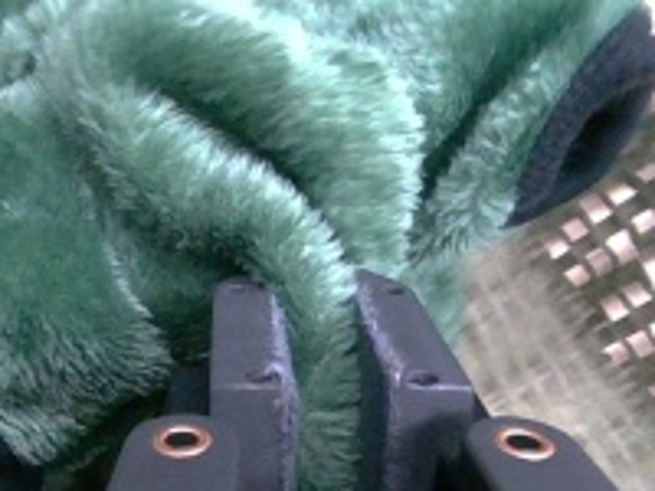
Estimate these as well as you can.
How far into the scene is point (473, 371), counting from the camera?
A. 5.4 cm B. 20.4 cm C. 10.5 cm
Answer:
B.
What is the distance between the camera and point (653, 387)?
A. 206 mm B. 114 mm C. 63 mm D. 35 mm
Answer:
A.
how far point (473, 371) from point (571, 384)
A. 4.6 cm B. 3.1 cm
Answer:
B.
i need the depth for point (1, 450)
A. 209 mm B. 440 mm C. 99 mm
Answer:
C.
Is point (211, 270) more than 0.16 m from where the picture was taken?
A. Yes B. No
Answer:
B.
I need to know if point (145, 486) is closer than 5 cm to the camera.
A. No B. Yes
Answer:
A.
